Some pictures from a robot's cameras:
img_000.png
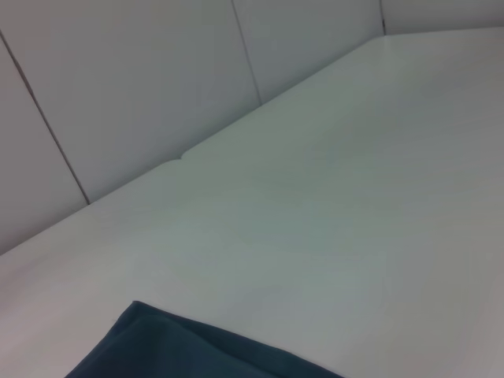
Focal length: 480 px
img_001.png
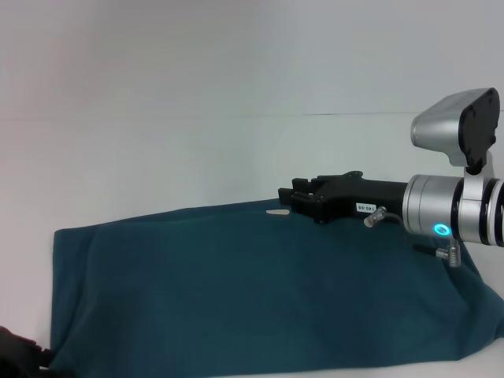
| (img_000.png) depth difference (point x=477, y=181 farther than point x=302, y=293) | 7.3cm. |
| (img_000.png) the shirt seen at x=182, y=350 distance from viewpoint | 38.7cm. |
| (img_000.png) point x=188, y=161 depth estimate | 77.7cm. |
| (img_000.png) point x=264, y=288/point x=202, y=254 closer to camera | Point x=264, y=288. |
